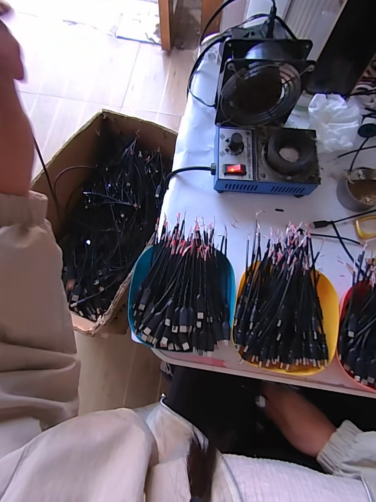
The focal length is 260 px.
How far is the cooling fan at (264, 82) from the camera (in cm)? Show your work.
Edges: (220, 68), (313, 68)
Physical span ~ 14.0 cm
Apparent span = 313 - 220 = 93 px
Depth = focal length * physical span / apparent span = 260 * 14.0 / 93 = 39.1 cm
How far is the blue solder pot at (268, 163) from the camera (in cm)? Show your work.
Edges: (214, 160), (318, 162)
Physical span ~ 15.8 cm
Apparent span = sqrt((318 - 214)**2 + (162 - 160)**2) = 104 px
Depth = focal length * physical span / apparent span = 260 * 15.8 / 104 = 39.5 cm
